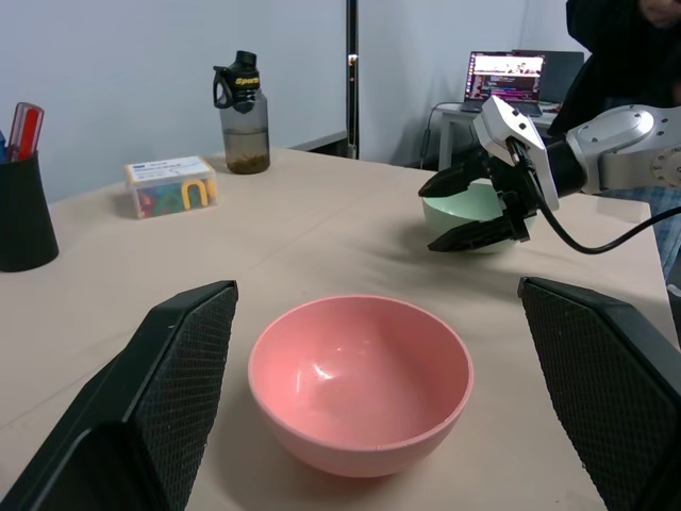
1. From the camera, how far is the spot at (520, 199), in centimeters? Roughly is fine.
35cm.
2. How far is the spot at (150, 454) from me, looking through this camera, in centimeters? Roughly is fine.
6cm.
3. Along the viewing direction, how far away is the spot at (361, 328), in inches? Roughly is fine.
12in.
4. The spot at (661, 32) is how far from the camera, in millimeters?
851mm.
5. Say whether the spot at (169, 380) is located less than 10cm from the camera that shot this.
Yes.
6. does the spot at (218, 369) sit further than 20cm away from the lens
No.
